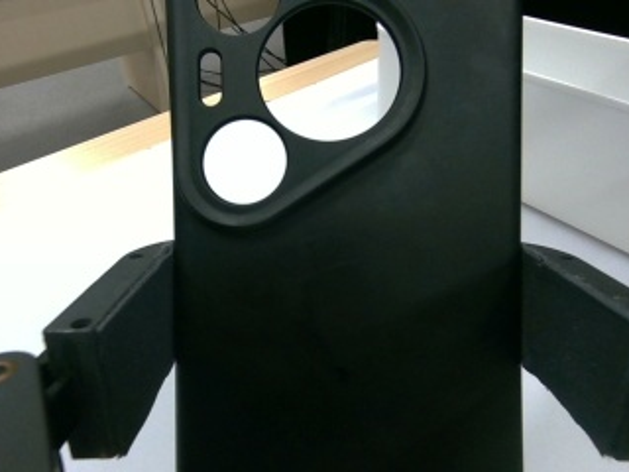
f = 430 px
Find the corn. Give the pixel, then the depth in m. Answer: Not in this picture.
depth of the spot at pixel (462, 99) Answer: 0.081 m.
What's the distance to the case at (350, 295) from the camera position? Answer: 0.085 m.
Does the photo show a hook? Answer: No.
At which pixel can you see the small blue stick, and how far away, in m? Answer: Not in the image.
